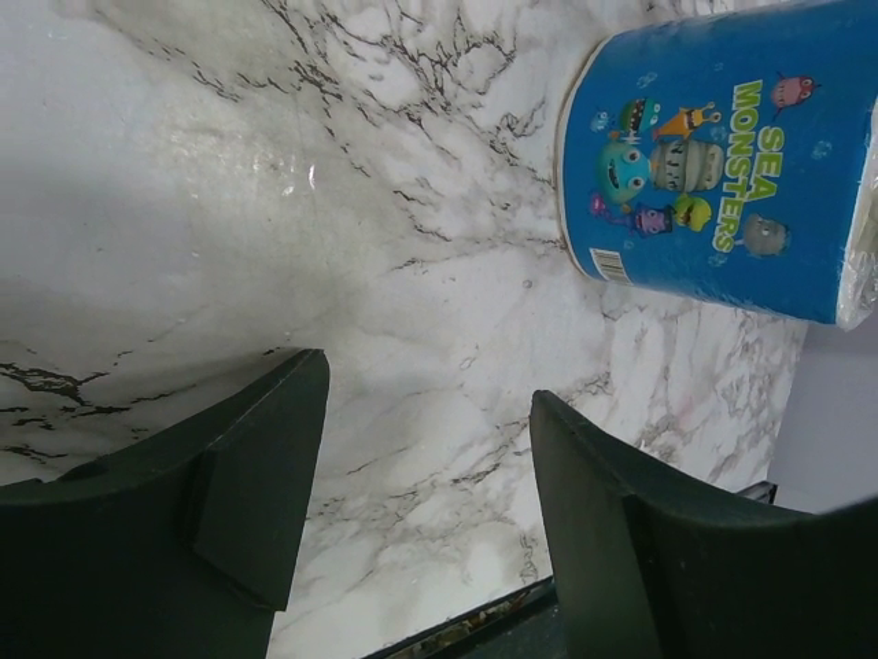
> What's the distance from my viewpoint to the barcode?
roughly 22.3 centimetres
> How far forward must the end effector still travel before its fingertips draw level with the blue-printed paper towel roll?
roughly 6.9 centimetres
> Could you work out how far sideways the hand has to go to line up with the barcode?
right: 7.5 centimetres
